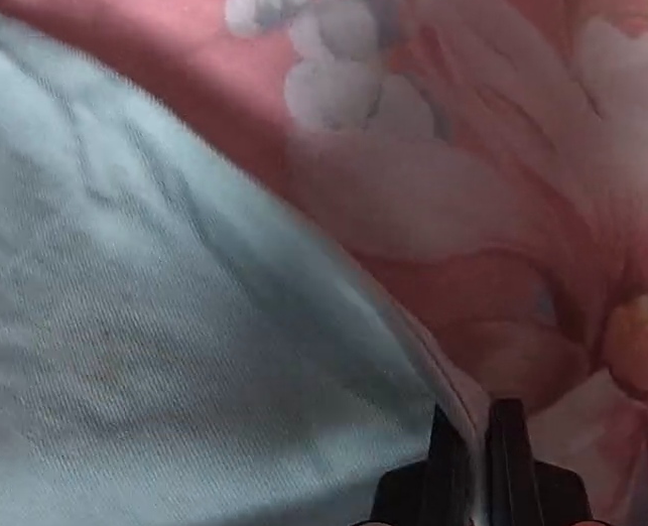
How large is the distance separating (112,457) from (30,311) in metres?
0.036

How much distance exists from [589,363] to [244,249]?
0.073 m

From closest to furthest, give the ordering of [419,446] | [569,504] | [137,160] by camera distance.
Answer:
[569,504] < [419,446] < [137,160]

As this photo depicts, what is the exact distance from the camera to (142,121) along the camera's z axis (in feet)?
0.424

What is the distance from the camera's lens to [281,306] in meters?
0.119

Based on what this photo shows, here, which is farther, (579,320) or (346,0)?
(346,0)

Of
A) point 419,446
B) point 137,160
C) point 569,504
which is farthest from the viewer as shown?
point 137,160

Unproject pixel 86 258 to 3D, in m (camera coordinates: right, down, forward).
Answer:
(-0.051, -0.001, 0.126)

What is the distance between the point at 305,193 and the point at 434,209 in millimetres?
28

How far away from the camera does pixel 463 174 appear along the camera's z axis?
0.431 ft

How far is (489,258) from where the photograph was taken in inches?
4.95

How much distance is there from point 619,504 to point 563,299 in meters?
0.045

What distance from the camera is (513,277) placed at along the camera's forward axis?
0.125 m

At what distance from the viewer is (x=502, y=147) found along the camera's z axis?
5.25 inches

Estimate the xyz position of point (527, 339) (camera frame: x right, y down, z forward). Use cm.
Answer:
(4.1, 1.6, 12.0)

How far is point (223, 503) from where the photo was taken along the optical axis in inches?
4.23

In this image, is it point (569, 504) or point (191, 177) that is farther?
point (191, 177)

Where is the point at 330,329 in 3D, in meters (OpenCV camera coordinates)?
(0.001, 0.012, 0.116)

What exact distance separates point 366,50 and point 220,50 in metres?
0.036

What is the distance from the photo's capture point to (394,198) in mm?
130

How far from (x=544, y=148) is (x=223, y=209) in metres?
0.072

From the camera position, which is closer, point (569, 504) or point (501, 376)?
point (569, 504)

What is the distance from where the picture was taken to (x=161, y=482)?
10.8 cm
